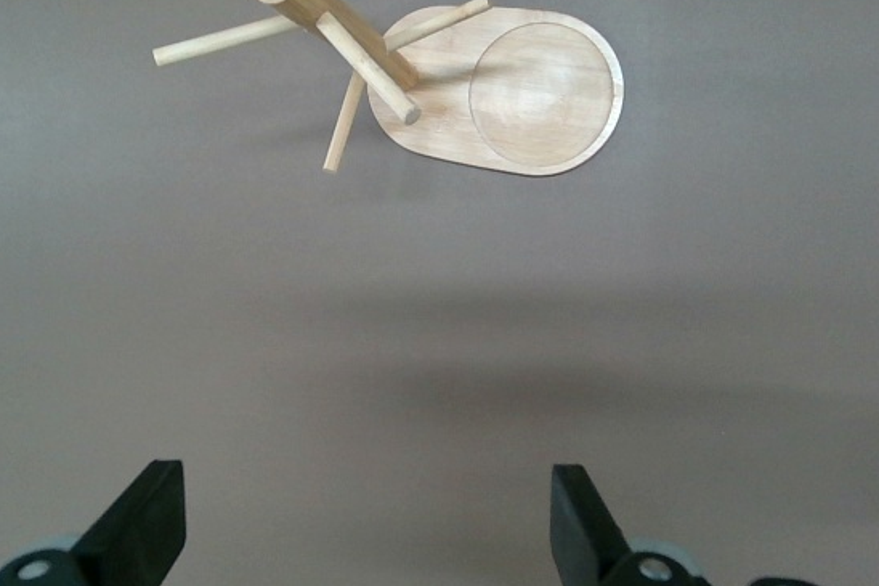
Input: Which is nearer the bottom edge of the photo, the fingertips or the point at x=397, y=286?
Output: the fingertips
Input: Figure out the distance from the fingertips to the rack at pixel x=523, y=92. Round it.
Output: about 16 in
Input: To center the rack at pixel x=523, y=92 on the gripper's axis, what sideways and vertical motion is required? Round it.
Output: right by 4 in; up by 6 in
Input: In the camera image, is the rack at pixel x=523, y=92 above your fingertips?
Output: yes
